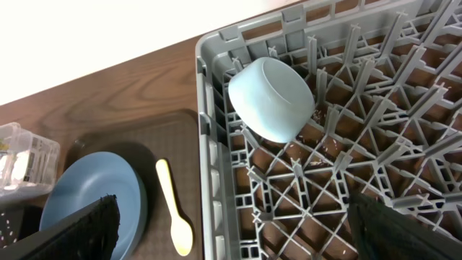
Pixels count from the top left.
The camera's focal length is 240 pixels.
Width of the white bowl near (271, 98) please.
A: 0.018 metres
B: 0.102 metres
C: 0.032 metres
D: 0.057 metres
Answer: B
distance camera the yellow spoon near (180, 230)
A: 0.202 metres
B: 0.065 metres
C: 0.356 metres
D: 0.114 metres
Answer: C
